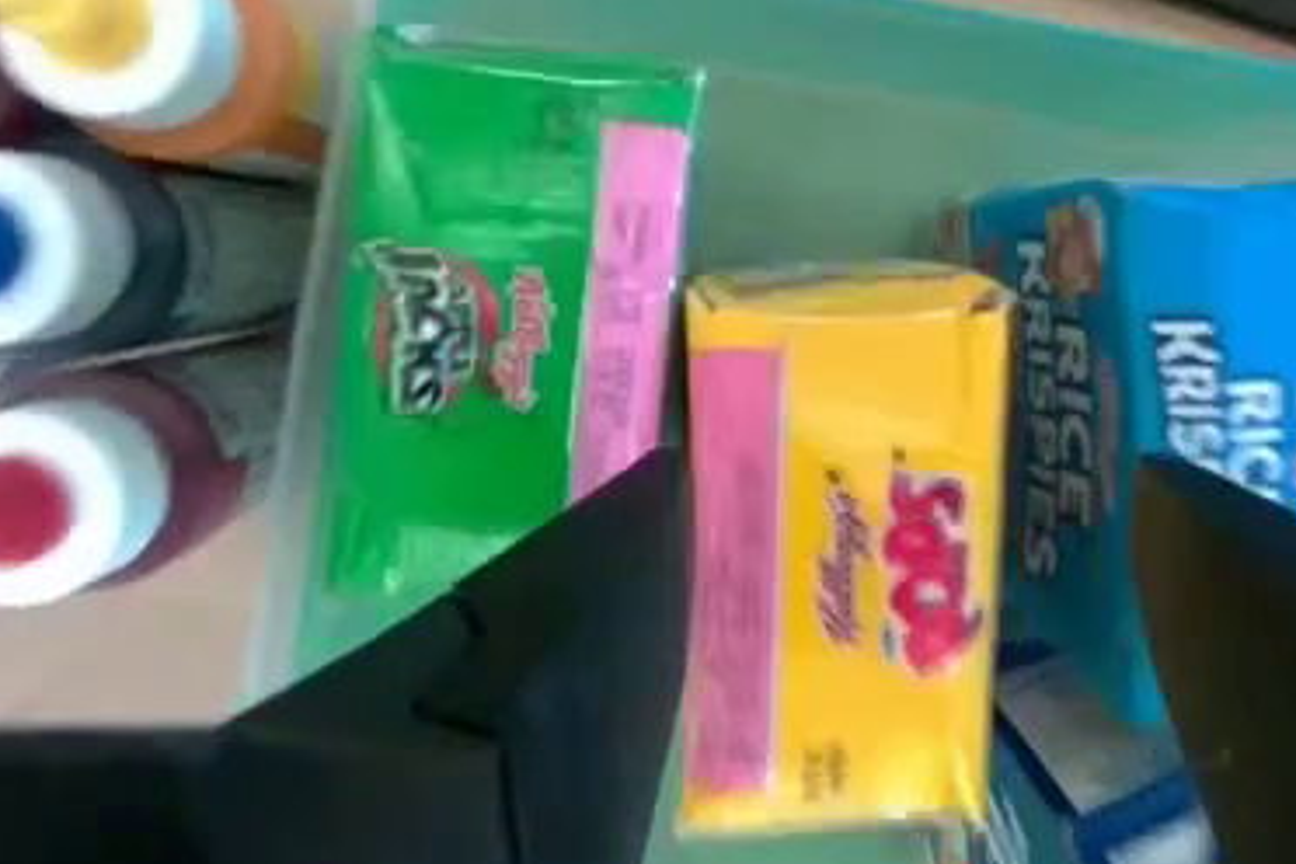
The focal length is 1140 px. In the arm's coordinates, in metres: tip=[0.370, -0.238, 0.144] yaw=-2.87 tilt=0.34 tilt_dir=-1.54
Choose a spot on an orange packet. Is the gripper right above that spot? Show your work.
Orange packet: pixel (848, 357)
Where the gripper would land: (884, 456)
Error right in the picture ≈ -0.005 m
Error up in the picture ≈ 0.012 m
Picture right, in the arm's axes = (cos(yaw), sin(yaw)) = (cos(-2.87), sin(-2.87)) = (-0.963, -0.268)
Picture up, in the arm's axes = (-sin(yaw), cos(yaw)) = (0.268, -0.963)
Move = error right × picture right + error up × picture up = -0.005 × (-0.963, -0.268) + 0.012 × (0.268, -0.963) = (0.008, -0.010) m
Goal = tip + move = (0.370, -0.238) + (0.008, -0.010) = (0.378, -0.248) m
Distance to move = √(0.008² + (-0.010)²) = 0.013 m
Lined up (within 0.02 m)? 0.013 < 0.02, so yes
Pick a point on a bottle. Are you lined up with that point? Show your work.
Bottle: pixel (99, 475)
Where the gripper would land: (884, 456)
Error right in the picture ≈ -0.107 m
Error up in the picture ≈ -0.007 m
Picture right, in the arm's axes = (cos(yaw), sin(yaw)) = (cos(-2.87), sin(-2.87)) = (-0.963, -0.268)
Picture up, in the arm's axes = (-sin(yaw), cos(yaw)) = (0.268, -0.963)
Move = error right × picture right + error up × picture up = -0.107 × (-0.963, -0.268) + (-0.007) × (0.268, -0.963) = (0.101, 0.035) m
Goal = tip + move = (0.370, -0.238) + (0.101, 0.035) = (0.471, -0.203) m
Distance to move = √(0.101² + 0.035²) = 0.107 m
Lined up (within 0.02 m)? 0.107 ≥ 0.02, so no
